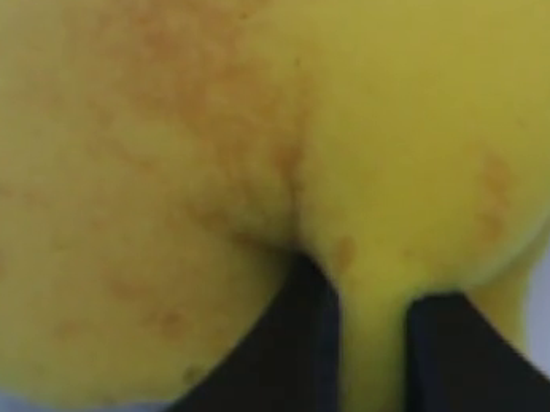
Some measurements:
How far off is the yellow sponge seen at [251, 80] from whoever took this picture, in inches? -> around 4.3 in
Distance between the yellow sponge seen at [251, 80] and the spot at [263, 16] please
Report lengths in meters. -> around 0.009 m
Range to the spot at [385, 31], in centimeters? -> around 10.4 cm
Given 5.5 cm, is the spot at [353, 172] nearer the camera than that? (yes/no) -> no
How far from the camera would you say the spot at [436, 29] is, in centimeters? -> around 10.3 cm
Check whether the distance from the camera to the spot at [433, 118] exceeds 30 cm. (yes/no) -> no
